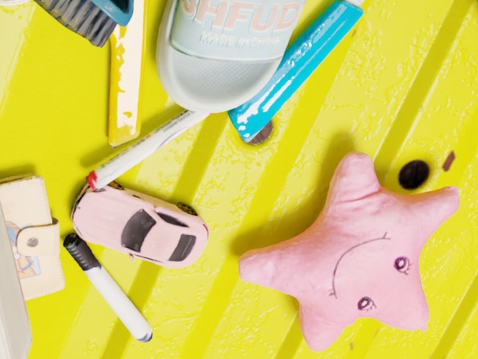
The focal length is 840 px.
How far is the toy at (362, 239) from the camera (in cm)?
74.1
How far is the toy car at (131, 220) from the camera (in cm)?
70.7
